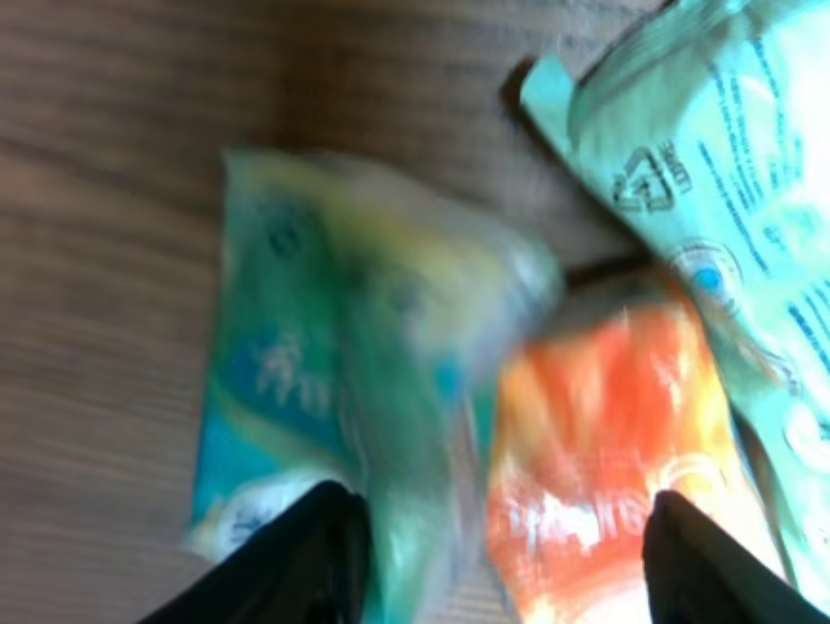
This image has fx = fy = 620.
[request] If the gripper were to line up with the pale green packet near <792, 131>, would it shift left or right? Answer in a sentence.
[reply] In the photo, the pale green packet near <792, 131> is found to the right of the gripper.
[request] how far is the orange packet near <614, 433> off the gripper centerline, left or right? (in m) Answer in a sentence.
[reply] Measured left/right from the fingertips, the orange packet near <614, 433> sits 0.02m right.
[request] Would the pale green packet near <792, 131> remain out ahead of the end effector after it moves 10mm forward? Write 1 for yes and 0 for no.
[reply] 1
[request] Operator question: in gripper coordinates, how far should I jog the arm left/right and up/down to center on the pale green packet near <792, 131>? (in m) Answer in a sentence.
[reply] The sideways and vertical offset from the gripper's axis to the pale green packet near <792, 131> is 0.05m right and 0.05m up.
